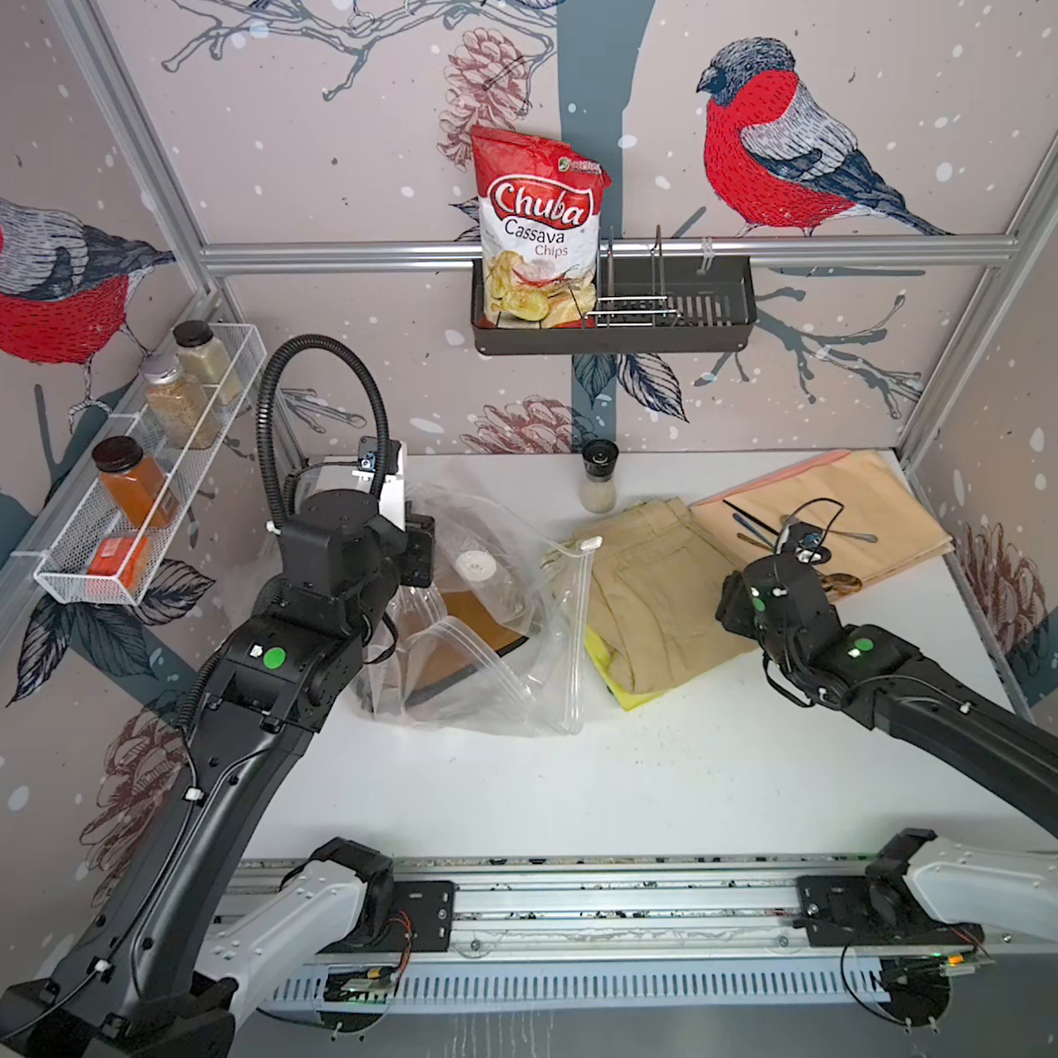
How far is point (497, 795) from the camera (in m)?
0.847
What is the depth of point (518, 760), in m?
0.867
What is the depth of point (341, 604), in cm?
47.7
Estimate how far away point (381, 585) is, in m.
0.542
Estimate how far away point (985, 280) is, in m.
0.999
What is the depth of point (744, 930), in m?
0.739
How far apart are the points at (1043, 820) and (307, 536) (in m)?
0.566
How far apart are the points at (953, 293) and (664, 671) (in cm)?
79.5
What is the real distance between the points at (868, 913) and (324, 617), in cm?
69.2
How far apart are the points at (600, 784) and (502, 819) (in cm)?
13.6
